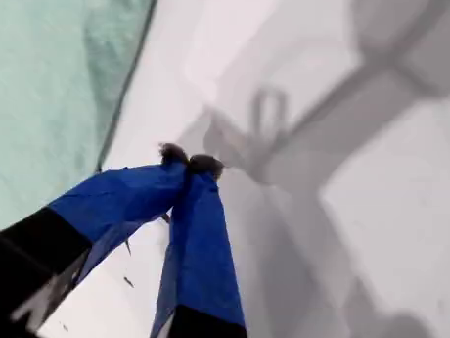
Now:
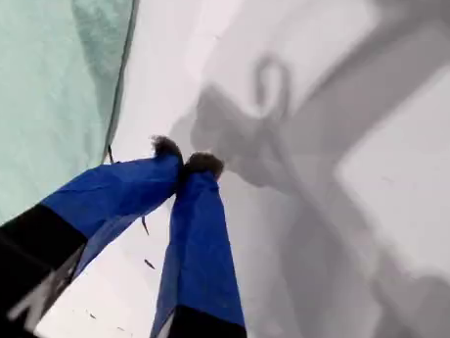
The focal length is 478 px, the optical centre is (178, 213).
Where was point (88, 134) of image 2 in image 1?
[82, 153]
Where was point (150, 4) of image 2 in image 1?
[156, 41]
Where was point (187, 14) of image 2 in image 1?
[191, 54]
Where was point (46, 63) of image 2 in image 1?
[47, 82]
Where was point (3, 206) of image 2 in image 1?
out of view
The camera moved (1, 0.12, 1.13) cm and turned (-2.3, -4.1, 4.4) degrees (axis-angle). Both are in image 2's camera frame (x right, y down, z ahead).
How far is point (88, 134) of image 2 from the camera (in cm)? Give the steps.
Same point in image 1: (82, 153)
Lens distortion: small
With the camera's turn undone = (82, 153) rotated by (2.3, 4.1, -4.4) degrees = (112, 140)
Shift in x = 112 - 88 = 24 px
Pixels from centre = 112 - 178 = -66 px
Depth = (focal length * move right - pixels from centre * move ahead) / shift = (478 * 1 - (-66) * 1.13) / 24 = (478 - (-74.58)) / 24 = 552.58 / 24 = 23.0 cm
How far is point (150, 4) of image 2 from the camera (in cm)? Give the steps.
Same point in image 1: (156, 41)
Lens distortion: small
With the camera's turn undone = (156, 41) rotated by (2.3, 4.1, -4.4) degrees = (176, 20)
Shift in x = 176 - 150 = 26 px
Pixels from centre = 176 - 178 = -2 px
Depth = (focal length * move right - pixels from centre * move ahead) / shift = (478 * 1 - (-2) * 1.13) / 26 = (478 - (-2.26)) / 26 = 480.26 / 26 = 18.5 cm
